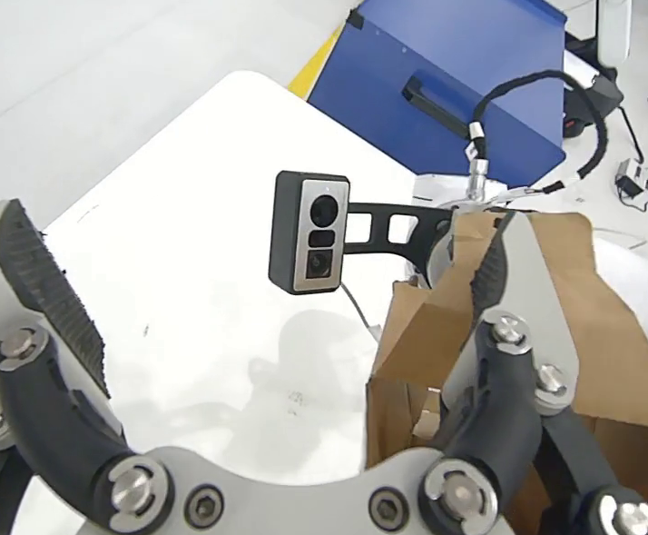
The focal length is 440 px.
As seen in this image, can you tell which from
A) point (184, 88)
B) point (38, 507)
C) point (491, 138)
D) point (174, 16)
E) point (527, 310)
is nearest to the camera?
point (527, 310)

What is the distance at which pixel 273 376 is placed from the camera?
0.462 meters

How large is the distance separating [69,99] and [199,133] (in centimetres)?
103.6

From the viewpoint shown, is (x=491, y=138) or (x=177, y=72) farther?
(x=177, y=72)

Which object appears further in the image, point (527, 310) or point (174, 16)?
point (174, 16)

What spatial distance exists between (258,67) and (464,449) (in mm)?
1858

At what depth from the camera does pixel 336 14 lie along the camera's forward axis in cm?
211.7

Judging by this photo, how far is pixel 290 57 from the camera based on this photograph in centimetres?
181.0

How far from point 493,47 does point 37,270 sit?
2.854 feet

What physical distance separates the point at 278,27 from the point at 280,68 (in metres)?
0.291

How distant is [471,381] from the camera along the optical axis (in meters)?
0.089

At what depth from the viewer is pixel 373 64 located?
2.182 feet

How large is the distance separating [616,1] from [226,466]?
242.3 centimetres

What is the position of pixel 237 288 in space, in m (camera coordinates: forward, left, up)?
(0.488, 0.097, -0.023)

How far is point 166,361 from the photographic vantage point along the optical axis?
42.5 cm

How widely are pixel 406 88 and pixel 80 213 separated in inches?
19.73

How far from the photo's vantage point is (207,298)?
0.468m

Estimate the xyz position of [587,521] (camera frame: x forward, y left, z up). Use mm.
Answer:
(73, -41, -39)

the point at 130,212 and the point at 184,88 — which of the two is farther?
the point at 184,88

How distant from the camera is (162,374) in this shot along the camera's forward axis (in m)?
0.419

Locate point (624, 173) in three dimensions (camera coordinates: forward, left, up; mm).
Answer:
(2380, -1646, 507)

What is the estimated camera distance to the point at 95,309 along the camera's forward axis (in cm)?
41.4

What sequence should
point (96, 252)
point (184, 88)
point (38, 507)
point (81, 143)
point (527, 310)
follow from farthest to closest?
point (184, 88) > point (81, 143) > point (96, 252) > point (38, 507) > point (527, 310)
